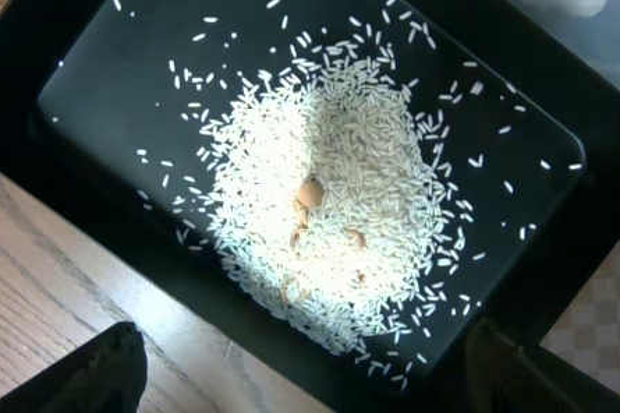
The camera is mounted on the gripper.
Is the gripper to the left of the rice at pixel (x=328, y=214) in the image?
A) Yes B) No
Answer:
A
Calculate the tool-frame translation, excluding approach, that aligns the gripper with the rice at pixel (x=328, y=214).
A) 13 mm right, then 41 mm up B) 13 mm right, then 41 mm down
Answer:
B
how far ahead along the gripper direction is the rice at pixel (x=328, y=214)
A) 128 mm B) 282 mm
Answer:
A
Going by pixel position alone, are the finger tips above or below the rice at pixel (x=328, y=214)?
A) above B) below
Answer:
B
